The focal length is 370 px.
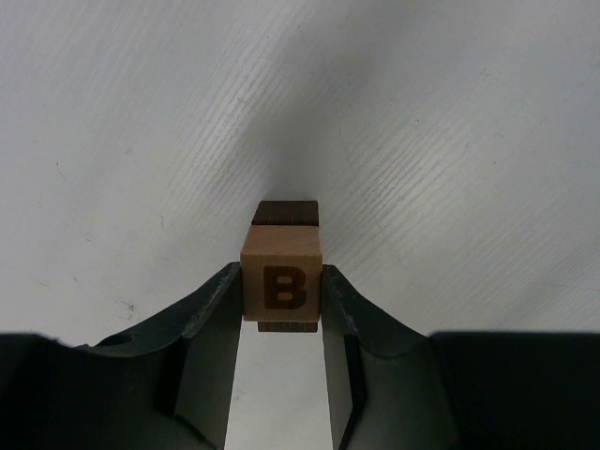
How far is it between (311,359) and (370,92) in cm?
15.5

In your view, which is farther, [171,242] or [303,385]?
[303,385]

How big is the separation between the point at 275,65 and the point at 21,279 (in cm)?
18.8

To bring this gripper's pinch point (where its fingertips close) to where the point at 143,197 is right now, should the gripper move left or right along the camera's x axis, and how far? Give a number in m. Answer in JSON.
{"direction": "left", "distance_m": 0.073}

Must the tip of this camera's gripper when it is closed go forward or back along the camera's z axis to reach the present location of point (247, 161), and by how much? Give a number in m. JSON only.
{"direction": "forward", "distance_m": 0.030}

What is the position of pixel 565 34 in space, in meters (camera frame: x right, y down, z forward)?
(0.114, -0.083, 0.153)

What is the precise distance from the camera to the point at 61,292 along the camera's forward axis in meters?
0.21

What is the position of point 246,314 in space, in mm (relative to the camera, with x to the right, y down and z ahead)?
(-19, 32, 142)

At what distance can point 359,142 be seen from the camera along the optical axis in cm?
17.4

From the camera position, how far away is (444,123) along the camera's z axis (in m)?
0.17

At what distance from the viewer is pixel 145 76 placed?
0.17 meters

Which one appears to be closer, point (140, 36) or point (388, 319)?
point (388, 319)

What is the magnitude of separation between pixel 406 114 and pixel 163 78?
0.11 meters

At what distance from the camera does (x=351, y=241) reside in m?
0.19

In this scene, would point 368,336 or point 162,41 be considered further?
point 162,41

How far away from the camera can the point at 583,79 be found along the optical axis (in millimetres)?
160

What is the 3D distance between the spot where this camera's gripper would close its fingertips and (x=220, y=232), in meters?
0.06

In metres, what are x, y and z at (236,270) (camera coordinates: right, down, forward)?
(-0.022, 0.015, 0.135)

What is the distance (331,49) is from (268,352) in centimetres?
16.9

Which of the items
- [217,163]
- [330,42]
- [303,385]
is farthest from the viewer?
[303,385]

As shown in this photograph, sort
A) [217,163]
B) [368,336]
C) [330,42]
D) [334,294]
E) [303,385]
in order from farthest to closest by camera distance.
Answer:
[303,385] → [217,163] → [330,42] → [334,294] → [368,336]

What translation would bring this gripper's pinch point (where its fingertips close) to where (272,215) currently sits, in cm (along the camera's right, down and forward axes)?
(-0.5, -2.4, 1.8)

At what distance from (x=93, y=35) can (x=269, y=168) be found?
0.318ft

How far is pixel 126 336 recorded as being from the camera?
77 mm

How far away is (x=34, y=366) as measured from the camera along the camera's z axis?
36 mm

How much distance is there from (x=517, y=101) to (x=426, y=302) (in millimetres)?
111

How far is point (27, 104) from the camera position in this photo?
17.2 cm
